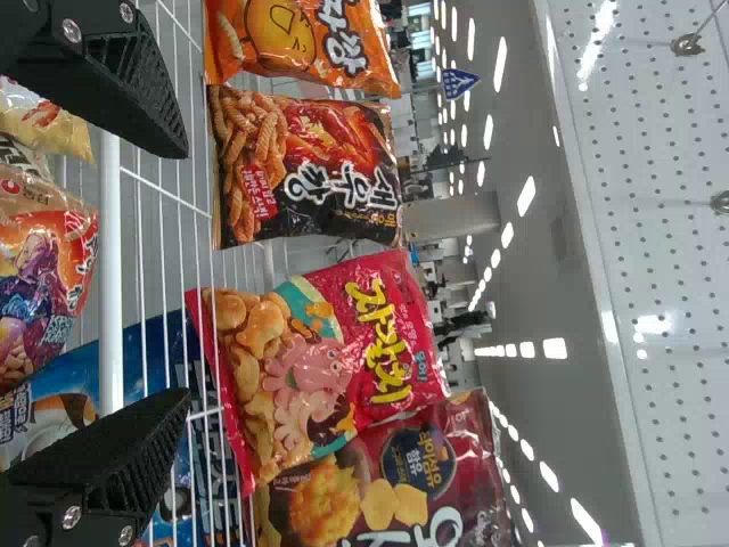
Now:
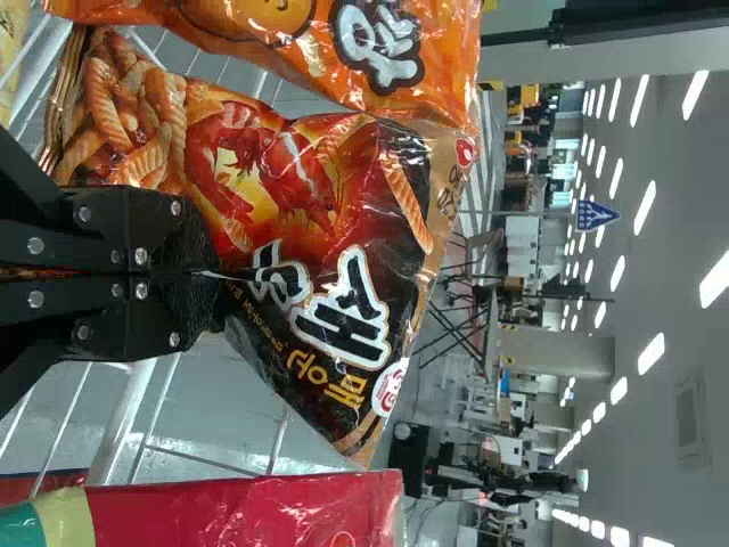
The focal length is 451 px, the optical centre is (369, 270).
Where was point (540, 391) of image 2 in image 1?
[444, 256]
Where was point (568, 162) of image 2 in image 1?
[424, 29]
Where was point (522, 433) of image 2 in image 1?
[437, 295]
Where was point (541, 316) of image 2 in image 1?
[431, 188]
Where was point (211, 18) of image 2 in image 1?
[274, 63]
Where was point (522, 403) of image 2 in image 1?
[432, 269]
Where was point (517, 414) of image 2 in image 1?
[430, 278]
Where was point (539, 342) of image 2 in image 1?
[434, 212]
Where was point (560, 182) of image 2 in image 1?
[421, 52]
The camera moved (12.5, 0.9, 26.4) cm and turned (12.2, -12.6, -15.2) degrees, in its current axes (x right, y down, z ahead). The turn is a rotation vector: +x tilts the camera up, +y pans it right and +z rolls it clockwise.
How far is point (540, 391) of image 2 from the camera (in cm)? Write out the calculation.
Same point in image 1: (444, 256)
Lens distortion: small
Without the rotation = (444, 256) rotated by (-12.2, 12.6, 15.2) degrees = (541, 391)
Disparity in x = 541 - 540 = 1 px, too small to triangulate
Depth ≈ 598.6 cm
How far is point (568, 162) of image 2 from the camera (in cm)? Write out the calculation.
Same point in image 1: (424, 29)
Lens distortion: small
Without the rotation = (424, 29) rotated by (-12.2, 12.6, 15.2) degrees = (569, 164)
Disparity in y = 164 - 162 = 2 px, too small to triangulate
Depth ≈ 630.5 cm
